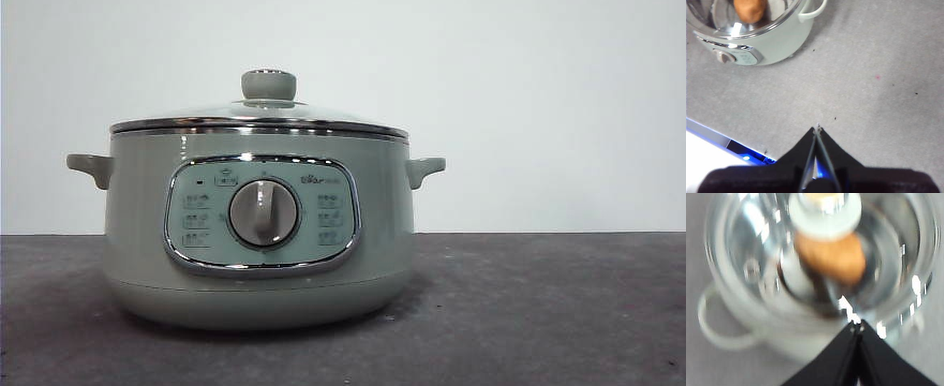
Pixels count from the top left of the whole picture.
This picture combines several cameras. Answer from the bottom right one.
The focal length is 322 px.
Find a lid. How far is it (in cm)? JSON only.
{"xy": [746, 201], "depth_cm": 36.7}
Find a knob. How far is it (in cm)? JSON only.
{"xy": [825, 202], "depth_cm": 28.4}
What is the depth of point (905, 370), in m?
0.089
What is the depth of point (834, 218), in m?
0.295
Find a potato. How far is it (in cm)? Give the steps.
Position in the image: (832, 257)
Opposite edges: (801, 258), (864, 259)
Size in pixels = sqrt((864 - 801)^2 + (259 - 258)^2) = 63 px
Actual size ≈ 7.7 cm
Distance = focal length * actual size / size in pixels = 322 * 7.7 / 63 = 39.4 cm
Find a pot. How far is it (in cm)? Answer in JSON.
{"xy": [751, 306], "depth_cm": 30.5}
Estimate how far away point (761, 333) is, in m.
0.307
